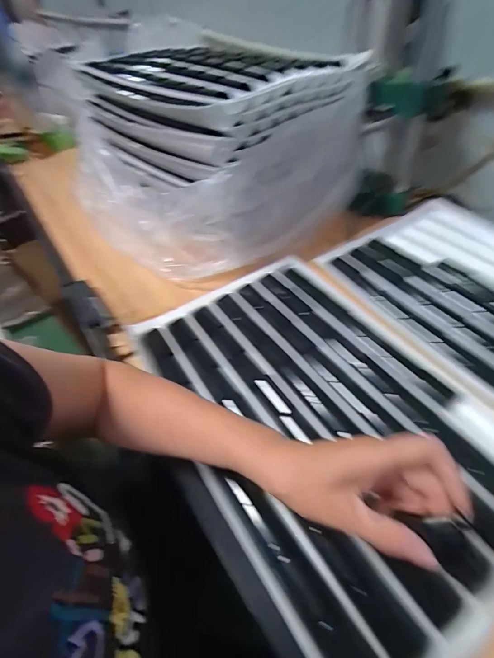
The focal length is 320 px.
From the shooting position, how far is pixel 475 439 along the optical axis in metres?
0.391

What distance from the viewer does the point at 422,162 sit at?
699 millimetres

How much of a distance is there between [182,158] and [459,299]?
0.505 metres

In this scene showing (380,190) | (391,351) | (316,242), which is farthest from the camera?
(380,190)

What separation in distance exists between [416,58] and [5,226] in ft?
3.830

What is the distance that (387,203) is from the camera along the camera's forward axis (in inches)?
28.24

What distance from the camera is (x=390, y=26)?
0.546 metres

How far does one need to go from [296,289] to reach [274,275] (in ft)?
0.167

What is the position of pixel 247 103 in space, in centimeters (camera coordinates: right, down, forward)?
(0.1, -31.8, 45.7)

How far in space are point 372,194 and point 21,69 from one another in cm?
115.3

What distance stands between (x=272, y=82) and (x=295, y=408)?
0.474 meters

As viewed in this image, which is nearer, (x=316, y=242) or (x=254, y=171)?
(x=254, y=171)

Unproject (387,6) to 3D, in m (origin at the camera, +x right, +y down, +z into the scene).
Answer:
(0.228, -0.524, 0.527)

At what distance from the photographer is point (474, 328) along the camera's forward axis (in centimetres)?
48.3

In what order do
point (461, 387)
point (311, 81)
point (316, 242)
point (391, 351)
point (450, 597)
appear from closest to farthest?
point (450, 597)
point (461, 387)
point (391, 351)
point (311, 81)
point (316, 242)

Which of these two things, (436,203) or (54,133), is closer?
(436,203)

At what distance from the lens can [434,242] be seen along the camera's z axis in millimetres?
623

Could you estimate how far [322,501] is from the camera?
0.235 metres

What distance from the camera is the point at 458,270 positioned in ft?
1.832

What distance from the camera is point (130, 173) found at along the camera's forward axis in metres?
0.655

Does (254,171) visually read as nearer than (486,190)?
Yes

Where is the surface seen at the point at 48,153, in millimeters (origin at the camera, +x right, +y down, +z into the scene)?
(-677, -598, 1106)

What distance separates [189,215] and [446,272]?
44.8 centimetres
